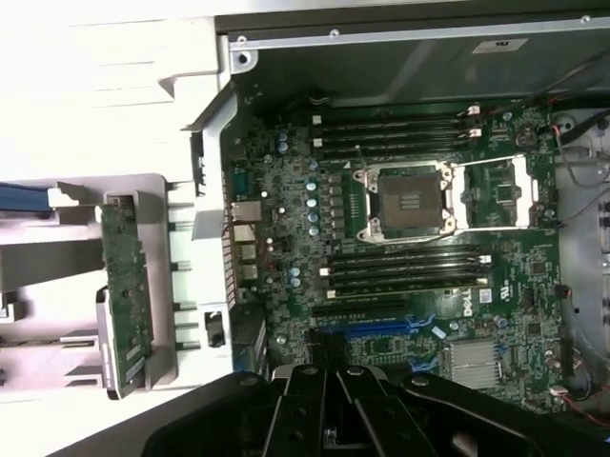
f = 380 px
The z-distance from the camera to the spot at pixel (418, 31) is 7.9 in.
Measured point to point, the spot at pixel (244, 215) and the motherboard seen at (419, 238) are 6.4 in apart.
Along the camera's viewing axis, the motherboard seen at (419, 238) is 13.8 in out.
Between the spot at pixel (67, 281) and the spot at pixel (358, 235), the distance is 11.2 in.
